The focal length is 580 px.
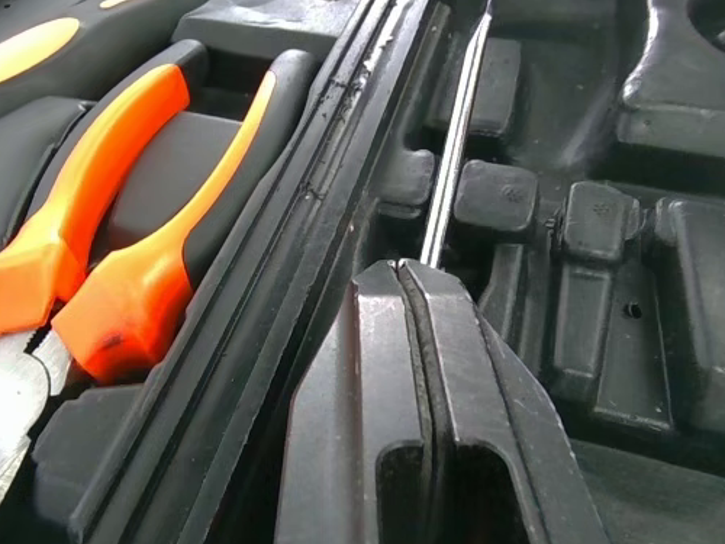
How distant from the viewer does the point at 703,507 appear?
0.10 meters

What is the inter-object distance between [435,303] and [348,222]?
0.05 m

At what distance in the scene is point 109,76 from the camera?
0.16 metres

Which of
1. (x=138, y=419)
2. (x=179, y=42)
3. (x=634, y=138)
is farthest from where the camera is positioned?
(x=179, y=42)

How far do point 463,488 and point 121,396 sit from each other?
0.201 ft

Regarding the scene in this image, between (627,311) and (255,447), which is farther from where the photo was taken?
(627,311)

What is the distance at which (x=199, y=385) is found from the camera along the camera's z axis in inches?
3.71

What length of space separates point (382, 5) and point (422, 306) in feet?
0.39

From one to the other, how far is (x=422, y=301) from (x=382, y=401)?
0.93 inches

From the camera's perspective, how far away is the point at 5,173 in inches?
5.17

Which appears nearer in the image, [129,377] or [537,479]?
[537,479]

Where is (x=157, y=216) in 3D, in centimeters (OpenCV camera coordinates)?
(-4.6, -1.2, 12.6)

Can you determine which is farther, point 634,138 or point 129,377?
point 634,138

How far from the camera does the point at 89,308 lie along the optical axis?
0.10 m

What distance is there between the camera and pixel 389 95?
5.49 inches

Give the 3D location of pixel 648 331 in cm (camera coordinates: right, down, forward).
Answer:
(5.6, 1.2, 11.2)

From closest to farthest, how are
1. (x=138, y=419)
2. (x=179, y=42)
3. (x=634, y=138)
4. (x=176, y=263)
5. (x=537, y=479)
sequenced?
1. (x=537, y=479)
2. (x=138, y=419)
3. (x=176, y=263)
4. (x=634, y=138)
5. (x=179, y=42)

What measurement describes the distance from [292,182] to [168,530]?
7.0cm

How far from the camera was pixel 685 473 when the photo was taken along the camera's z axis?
3.99 inches

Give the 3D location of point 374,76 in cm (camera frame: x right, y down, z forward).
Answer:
(0.3, -5.0, 14.5)

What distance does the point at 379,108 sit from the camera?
137mm

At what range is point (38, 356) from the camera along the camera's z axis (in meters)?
0.10

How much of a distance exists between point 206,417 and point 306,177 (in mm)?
55
